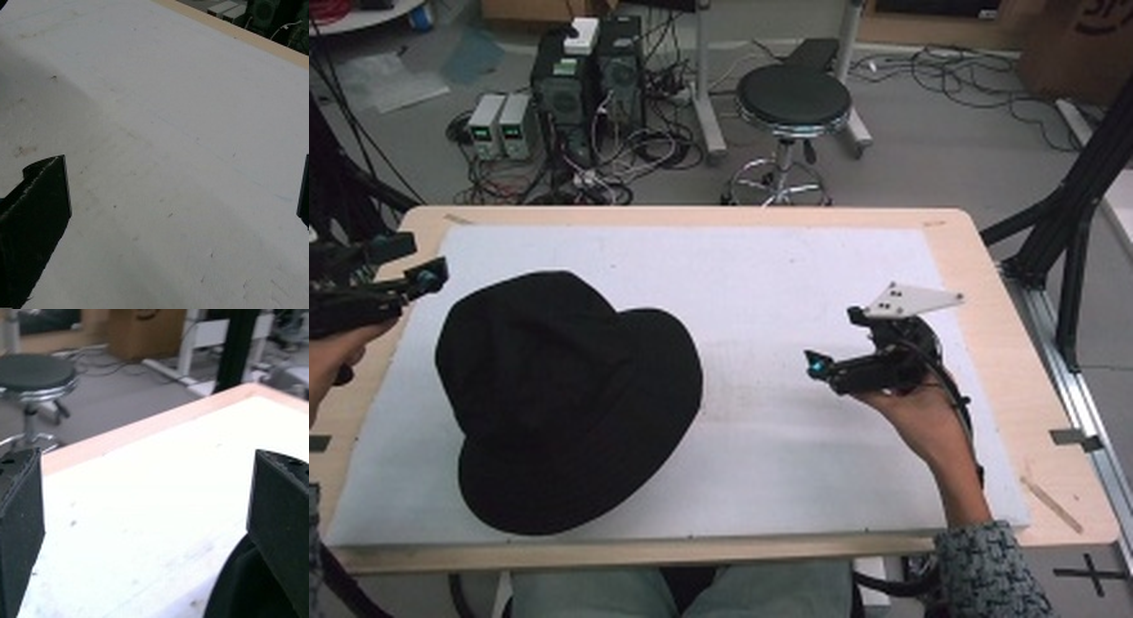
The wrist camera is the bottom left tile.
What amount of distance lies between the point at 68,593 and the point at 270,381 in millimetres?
2206

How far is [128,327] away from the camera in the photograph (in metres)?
2.685

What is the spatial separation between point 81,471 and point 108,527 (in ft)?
0.370

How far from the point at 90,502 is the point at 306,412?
532mm

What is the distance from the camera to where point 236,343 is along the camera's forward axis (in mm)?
1555

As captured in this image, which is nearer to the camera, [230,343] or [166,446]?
[166,446]

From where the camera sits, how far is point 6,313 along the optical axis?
181.5 cm

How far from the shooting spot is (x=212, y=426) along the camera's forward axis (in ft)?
2.218

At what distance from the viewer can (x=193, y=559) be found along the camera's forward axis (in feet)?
1.356

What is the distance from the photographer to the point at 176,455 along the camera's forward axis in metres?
0.584

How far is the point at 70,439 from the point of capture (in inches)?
71.18

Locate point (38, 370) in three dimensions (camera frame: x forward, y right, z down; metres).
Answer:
(1.206, -0.370, -0.295)

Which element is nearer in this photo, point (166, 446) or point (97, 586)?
point (97, 586)

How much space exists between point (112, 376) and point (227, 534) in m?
2.211

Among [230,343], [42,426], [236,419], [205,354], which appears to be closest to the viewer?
[236,419]

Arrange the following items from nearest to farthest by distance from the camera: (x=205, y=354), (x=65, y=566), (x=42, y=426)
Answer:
(x=65, y=566)
(x=42, y=426)
(x=205, y=354)

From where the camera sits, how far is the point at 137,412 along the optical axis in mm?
2138

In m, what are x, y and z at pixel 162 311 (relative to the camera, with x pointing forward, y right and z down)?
(2.751, 0.050, -1.068)

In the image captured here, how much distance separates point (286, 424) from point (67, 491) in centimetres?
42.5

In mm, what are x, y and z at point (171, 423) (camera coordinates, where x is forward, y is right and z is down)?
(670, 27, -69)

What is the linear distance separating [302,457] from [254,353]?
257.1cm

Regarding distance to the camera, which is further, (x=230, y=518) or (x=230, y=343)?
(x=230, y=343)

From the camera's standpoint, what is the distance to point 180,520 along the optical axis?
46.3 cm
